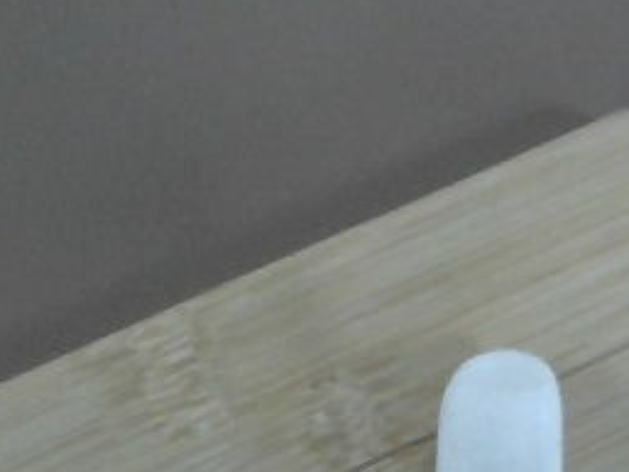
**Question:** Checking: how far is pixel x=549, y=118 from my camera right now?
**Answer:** About 0.197 m.

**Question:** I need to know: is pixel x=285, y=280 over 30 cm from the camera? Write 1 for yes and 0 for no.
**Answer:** 0

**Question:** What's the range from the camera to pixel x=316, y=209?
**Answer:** About 0.197 m.

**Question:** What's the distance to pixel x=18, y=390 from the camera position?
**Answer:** About 0.181 m.

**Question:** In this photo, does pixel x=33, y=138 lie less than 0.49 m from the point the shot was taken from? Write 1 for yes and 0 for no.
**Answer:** 1

